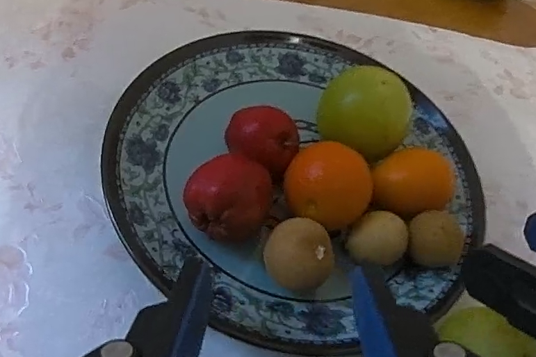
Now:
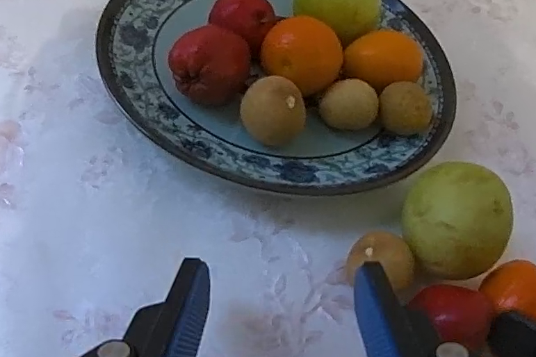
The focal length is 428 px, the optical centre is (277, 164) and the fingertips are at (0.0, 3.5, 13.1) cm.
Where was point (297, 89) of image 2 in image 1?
[325, 233]
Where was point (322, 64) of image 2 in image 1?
[351, 201]
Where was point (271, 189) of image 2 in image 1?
[299, 352]
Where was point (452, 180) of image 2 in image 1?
[486, 331]
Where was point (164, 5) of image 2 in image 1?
[174, 109]
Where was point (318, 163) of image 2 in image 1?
[344, 306]
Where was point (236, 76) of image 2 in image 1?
[258, 217]
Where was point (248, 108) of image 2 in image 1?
[273, 256]
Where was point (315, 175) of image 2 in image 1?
[341, 323]
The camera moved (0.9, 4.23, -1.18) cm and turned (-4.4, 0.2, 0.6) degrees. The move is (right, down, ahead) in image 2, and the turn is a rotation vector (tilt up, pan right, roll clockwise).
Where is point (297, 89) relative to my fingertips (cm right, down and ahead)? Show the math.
Match in image 1: (325, 233)
Lens distortion: small
With the camera's turn undone = (325, 233) rotated by (4.4, -0.2, -0.6) degrees = (324, 199)
Parallax in y = 199 − 89 = 110 px
Pixels from centre = 199 − 164 = 35 px
Depth = (focal length × move down − pixels from centre × move ahead) ÷ parallax = (428 × 4.23 − 35 × (-1.18)) ÷ 110 = (1810.44 − (-41.3)) ÷ 110 = 1851.74 ÷ 110 = 16.8 cm
Right of the camera = (x − centre x) × depth ÷ focal length = (297 − 277) × 16.8 ÷ 428 = 0.8 cm
Down from the camera = (y − centre y) × depth ÷ focal length = (89 − 164) × 16.8 ÷ 428 = -2.9 cm
Offset = (right, down, depth) − fingertips = (0.8, -2.9, 16.8) − (0.0, 3.5, 13.1) = (0.8, -6.4, 3.7) cm
Would closing now pinch that exact spot? no
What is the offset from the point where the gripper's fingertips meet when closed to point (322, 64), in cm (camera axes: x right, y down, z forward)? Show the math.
Match in image 1: (351, 201)
Lens distortion: small
With the camera's turn undone = (351, 201) rotated by (4.4, -0.2, -0.6) degrees = (349, 167)
Parallax in y = 167 − 64 = 103 px
Pixels from centre = 167 − 164 = 3 px
Depth = (focal length × move down − pixels from centre × move ahead) ÷ parallax = (428 × 4.23 − 3 × (-1.18)) ÷ 103 = (1810.44 − (-3.54)) ÷ 103 = 1813.98 ÷ 103 = 17.6 cm
Right of the camera = (x − centre x) × depth ÷ focal length = (322 − 277) × 17.6 ÷ 428 = 1.9 cm
Down from the camera = (y − centre y) × depth ÷ focal length = (64 − 164) × 17.6 ÷ 428 = -4.1 cm
Offset = (right, down, depth) − fingertips = (1.9, -4.1, 17.6) − (0.0, 3.5, 13.1) = (1.9, -7.6, 4.5) cm
Would closing now pinch that exact spot? no
